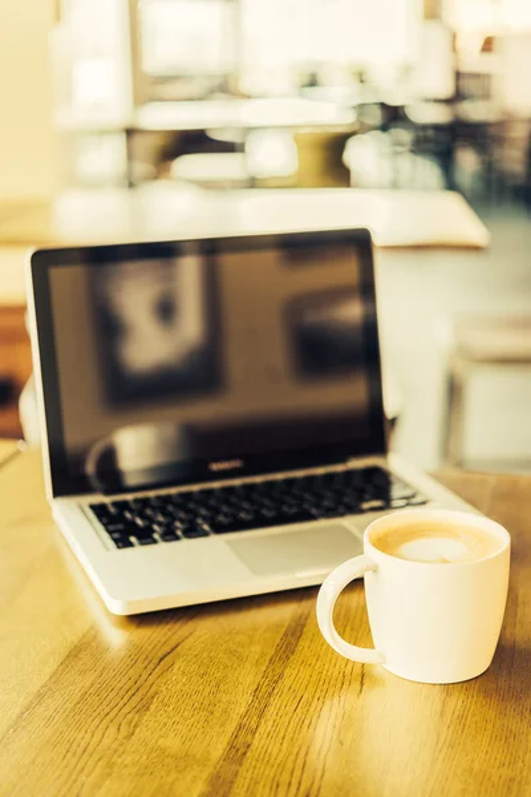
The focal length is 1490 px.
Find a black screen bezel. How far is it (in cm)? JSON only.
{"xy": [206, 247], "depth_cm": 126.8}
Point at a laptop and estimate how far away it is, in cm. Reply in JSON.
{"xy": [215, 413], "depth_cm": 127.1}
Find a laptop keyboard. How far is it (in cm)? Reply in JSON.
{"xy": [252, 506], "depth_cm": 119.3}
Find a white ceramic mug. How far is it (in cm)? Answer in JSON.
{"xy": [425, 605], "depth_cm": 93.7}
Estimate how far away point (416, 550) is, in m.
0.98
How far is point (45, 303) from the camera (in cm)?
121.3
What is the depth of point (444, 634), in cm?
94.3
